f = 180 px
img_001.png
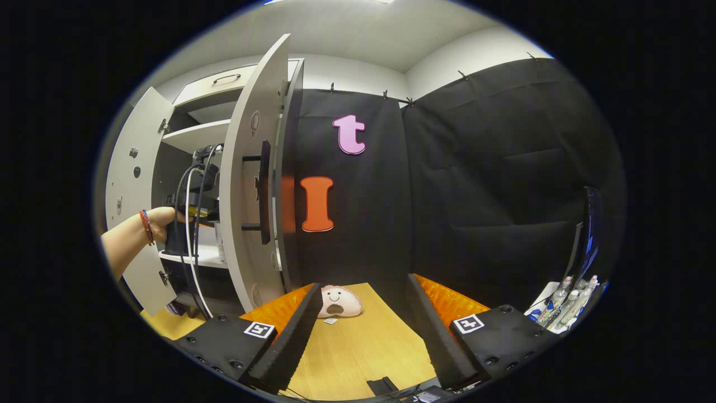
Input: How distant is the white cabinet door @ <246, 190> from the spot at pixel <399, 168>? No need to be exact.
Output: 996mm
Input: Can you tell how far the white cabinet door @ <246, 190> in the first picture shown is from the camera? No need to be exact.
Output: 222mm
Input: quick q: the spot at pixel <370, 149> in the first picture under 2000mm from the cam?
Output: Yep
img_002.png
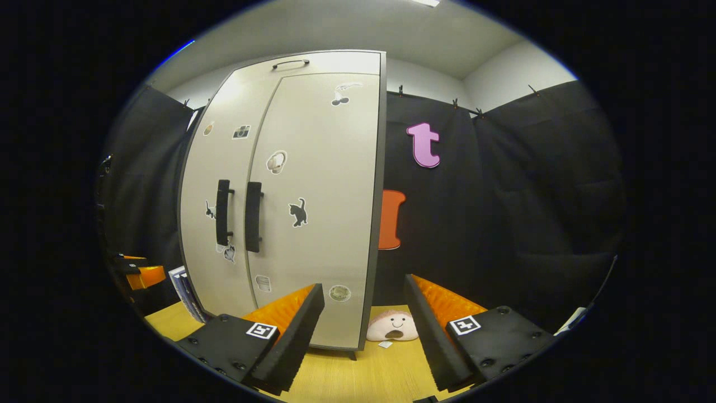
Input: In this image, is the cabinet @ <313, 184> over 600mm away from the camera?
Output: Nope
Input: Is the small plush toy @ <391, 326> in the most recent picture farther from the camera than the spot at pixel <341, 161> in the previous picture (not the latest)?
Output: Nope
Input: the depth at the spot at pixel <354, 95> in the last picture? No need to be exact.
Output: 349mm
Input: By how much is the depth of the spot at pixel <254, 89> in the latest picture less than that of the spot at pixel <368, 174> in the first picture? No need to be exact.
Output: 721mm
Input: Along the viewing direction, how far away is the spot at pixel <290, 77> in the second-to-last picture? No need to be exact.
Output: 409mm
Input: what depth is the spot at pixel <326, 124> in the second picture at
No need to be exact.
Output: 337mm
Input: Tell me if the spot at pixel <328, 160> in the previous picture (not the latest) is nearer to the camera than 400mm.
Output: Nope
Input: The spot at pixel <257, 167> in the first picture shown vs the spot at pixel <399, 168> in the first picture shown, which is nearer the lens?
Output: The spot at pixel <257, 167> in the first picture shown
